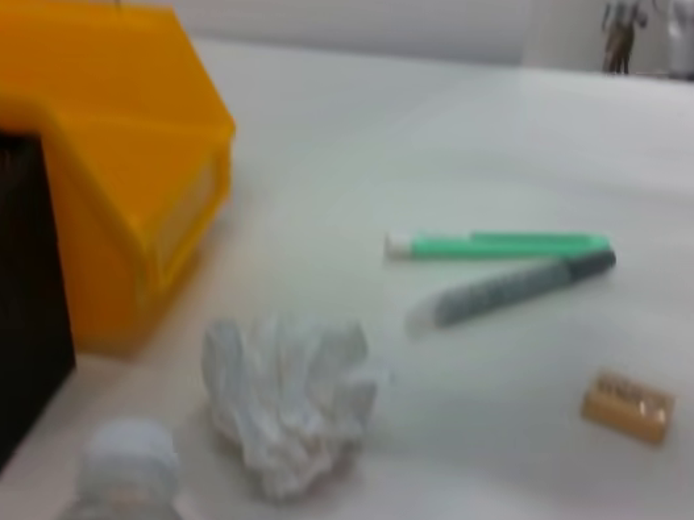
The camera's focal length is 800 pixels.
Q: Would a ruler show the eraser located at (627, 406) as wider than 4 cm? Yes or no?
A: No
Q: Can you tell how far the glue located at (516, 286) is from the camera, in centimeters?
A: 41.1 cm
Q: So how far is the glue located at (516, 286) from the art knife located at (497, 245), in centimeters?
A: 4.5 cm
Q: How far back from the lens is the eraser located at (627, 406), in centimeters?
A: 33.4 cm
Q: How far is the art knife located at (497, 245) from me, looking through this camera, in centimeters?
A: 45.0 cm
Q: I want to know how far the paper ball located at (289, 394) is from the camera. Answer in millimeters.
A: 297 mm
